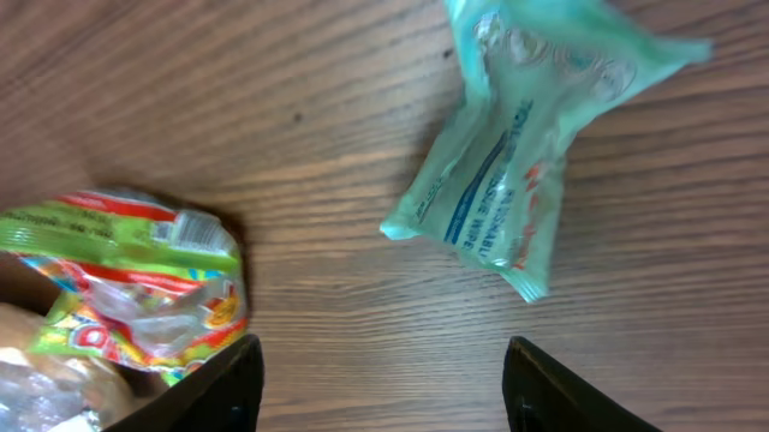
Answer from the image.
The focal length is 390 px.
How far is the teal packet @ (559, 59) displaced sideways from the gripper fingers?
Right: 6.1 cm
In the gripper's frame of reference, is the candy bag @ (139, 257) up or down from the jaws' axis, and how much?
Down: 3.9 cm
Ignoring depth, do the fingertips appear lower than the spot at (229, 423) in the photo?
No
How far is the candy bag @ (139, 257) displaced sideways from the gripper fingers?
Left: 13.3 cm
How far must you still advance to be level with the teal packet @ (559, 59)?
Around 7.1 cm
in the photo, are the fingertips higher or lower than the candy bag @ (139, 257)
Lower
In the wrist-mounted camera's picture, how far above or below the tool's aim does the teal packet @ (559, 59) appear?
Up: 6.4 cm
